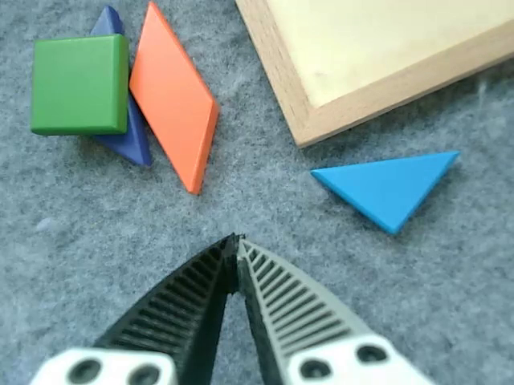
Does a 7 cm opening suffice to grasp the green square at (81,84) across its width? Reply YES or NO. YES
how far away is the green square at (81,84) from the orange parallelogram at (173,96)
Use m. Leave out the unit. 0.032
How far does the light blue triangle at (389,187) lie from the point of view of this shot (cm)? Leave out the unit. 11.2
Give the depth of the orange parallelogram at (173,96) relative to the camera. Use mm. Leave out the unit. 129
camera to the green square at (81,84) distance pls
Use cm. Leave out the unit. 12.7
